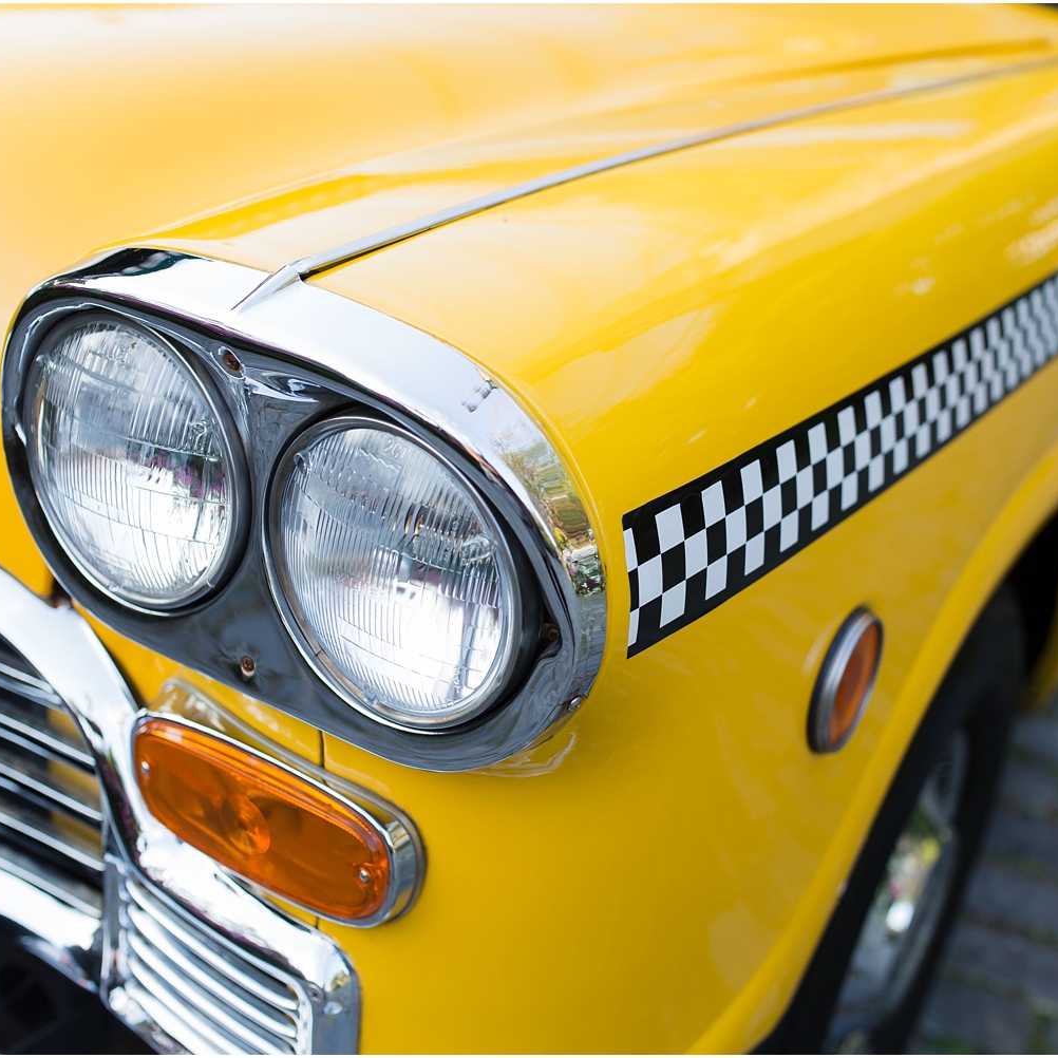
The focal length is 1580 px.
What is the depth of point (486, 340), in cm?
69.1
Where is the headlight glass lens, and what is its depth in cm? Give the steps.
Position in the image: (394, 573)
Edges: (324, 424), (467, 716)
Size in pixels = sqrt((467 - 324)^2 + (716 - 424)^2) = 325 px
True size ≈ 14.3 cm
Distance from the camera = focal length * true size / size in pixels = 1580 * 14.3 / 325 = 69.5 cm
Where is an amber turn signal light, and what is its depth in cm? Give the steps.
Position in the image: (264, 819)
Edges: (134, 743), (384, 895)
Size in pixels = sqrt((384 - 134)^2 + (895 - 743)^2) = 293 px
True size ≈ 14.5 cm
Distance from the camera = focal length * true size / size in pixels = 1580 * 14.5 / 293 = 78.2 cm
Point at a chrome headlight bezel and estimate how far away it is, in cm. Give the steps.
Position in the image: (268, 412)
Edges: (64, 275), (587, 693)
Size in pixels = sqrt((587 - 64)^2 + (693 - 275)^2) = 670 px
True size ≈ 28.8 cm
Distance from the camera = focal length * true size / size in pixels = 1580 * 28.8 / 670 = 67.9 cm
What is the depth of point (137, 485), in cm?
74.4
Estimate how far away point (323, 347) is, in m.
0.662
